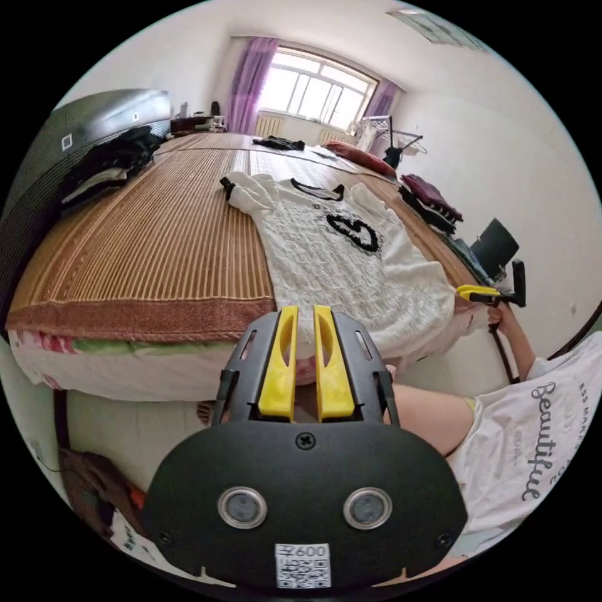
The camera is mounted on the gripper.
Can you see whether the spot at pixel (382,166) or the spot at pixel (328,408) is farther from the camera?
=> I'd go with the spot at pixel (382,166).
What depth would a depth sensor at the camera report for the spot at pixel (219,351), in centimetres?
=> It's 23.9 centimetres away.
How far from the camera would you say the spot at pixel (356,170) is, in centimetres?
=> I'd estimate 110.8 centimetres.
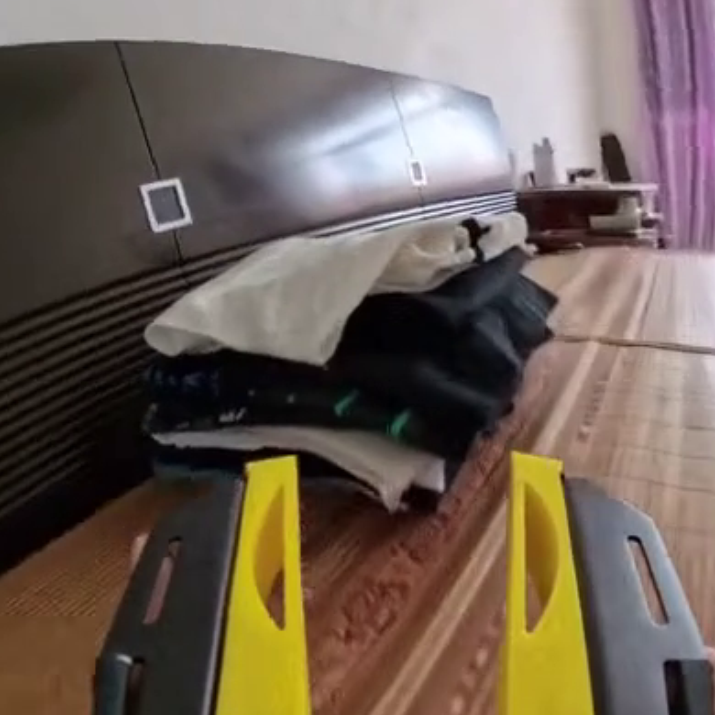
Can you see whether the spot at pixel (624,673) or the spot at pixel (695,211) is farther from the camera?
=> I'd go with the spot at pixel (695,211).
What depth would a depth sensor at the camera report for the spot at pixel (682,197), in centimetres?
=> It's 347.9 centimetres away.
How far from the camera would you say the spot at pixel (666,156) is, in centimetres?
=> I'd estimate 346.6 centimetres.
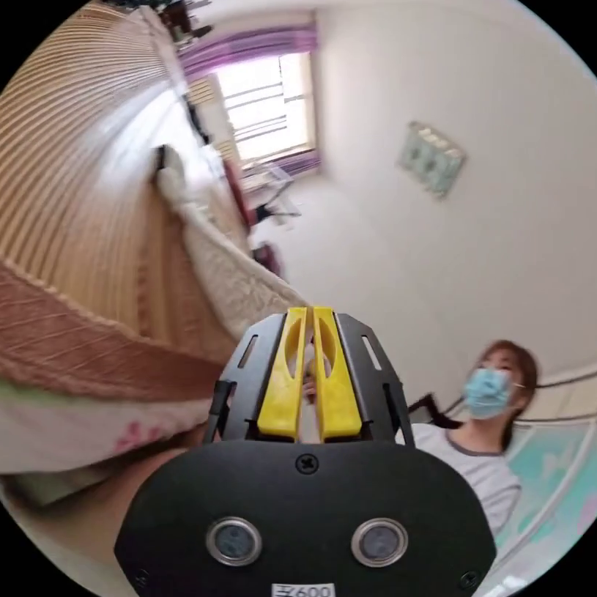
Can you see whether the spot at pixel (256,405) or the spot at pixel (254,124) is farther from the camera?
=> I'd go with the spot at pixel (254,124).
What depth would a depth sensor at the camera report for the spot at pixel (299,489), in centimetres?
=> It's 3.8 centimetres away.
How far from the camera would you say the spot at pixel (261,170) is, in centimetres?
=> I'd estimate 362.0 centimetres.
